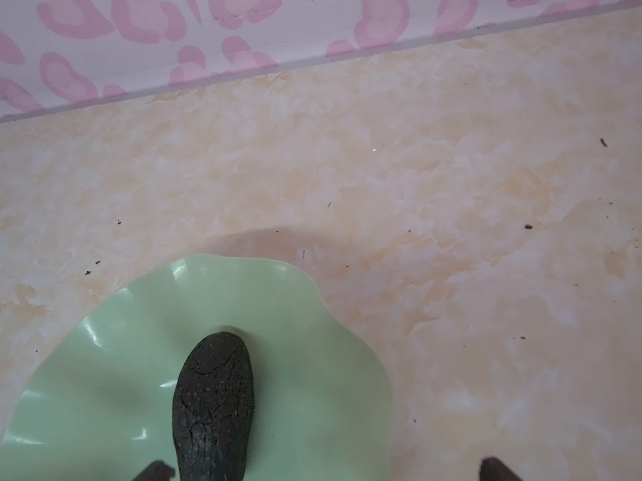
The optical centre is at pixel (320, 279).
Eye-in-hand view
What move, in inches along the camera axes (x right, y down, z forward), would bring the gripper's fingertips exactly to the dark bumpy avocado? (-2.4, 0.1, 4.1)
